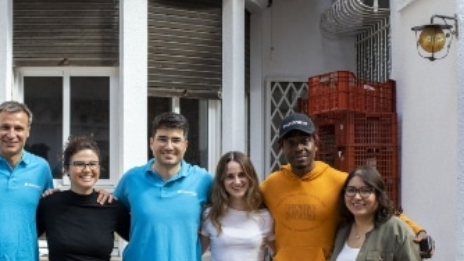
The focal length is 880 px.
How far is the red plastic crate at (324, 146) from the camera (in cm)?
762.5
